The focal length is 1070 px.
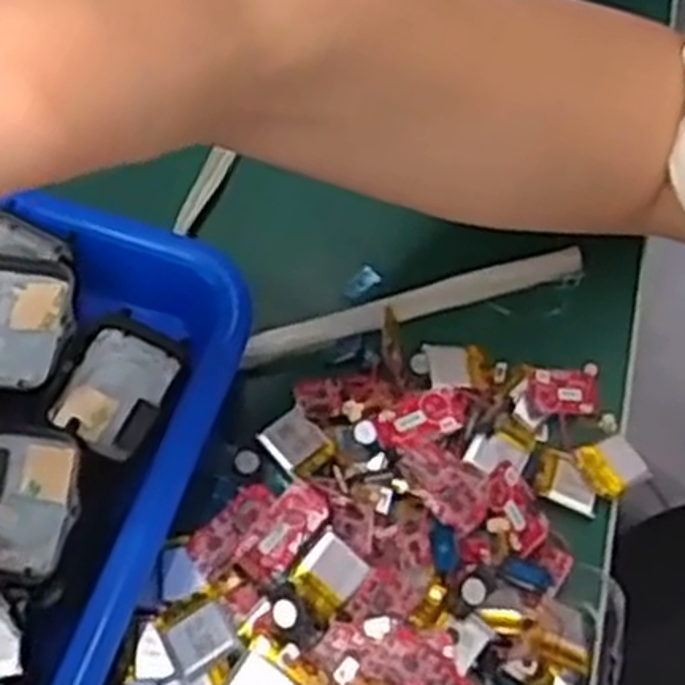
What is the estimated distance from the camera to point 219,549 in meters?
0.320

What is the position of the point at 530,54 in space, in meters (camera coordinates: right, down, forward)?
(0.054, -0.083, 0.299)

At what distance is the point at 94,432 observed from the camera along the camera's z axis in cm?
33.3

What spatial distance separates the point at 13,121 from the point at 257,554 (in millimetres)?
189

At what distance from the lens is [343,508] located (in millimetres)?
322

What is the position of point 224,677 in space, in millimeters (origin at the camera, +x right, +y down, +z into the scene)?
(-32, 89, 305)

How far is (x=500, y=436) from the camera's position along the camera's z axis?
1.156 feet

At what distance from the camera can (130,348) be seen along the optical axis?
0.339 metres

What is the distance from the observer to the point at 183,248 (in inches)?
13.69

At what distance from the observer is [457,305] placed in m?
0.382

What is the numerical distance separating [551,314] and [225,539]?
5.72 inches

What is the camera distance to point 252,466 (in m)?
0.341

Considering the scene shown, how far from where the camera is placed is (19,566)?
305 mm

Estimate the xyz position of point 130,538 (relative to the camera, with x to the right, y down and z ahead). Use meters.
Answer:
(-0.064, 0.057, 0.335)
